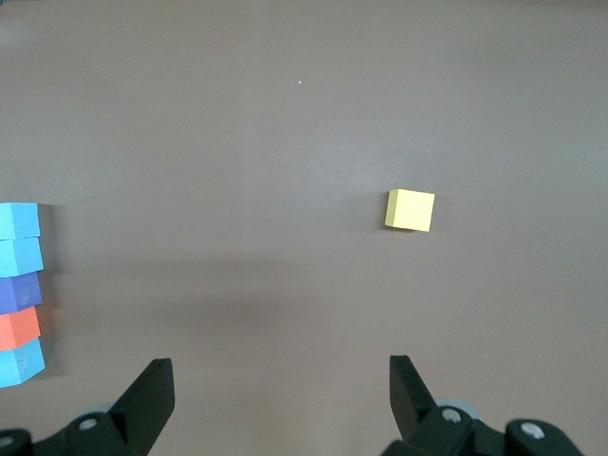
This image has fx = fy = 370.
Give me the range from the camera to the lone yellow block at (408, 211).
About 59.2 centimetres
How much distance lies between the lone yellow block at (408, 211) and the surface at (293, 276), point to point?
About 23.0 centimetres
What distance separates the surface at (590, 408) from the surface at (224, 253)?
About 73.9 centimetres
In this image, is the surface at (293, 276) over 50 centimetres away from the camera?
Yes
